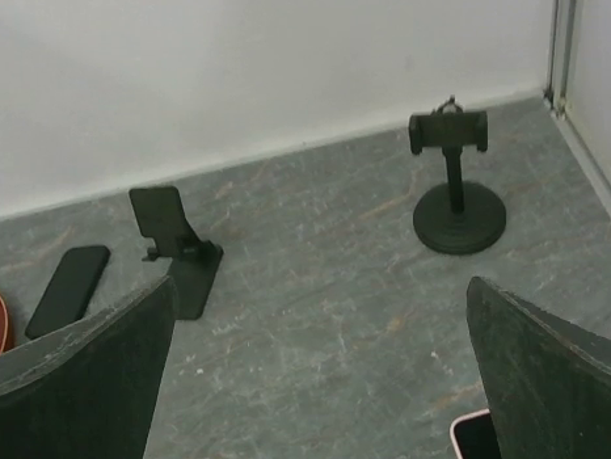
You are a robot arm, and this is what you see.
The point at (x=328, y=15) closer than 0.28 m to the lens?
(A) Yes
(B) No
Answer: (B) No
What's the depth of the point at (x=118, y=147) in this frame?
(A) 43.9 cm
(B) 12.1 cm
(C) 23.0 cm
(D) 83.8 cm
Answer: (D) 83.8 cm
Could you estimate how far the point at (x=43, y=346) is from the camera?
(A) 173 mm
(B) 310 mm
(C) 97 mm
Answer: (C) 97 mm
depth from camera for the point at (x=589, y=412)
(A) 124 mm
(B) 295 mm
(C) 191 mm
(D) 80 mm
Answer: (D) 80 mm
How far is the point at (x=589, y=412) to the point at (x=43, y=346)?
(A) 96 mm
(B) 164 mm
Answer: (A) 96 mm
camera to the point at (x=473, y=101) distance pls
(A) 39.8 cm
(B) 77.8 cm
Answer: (B) 77.8 cm
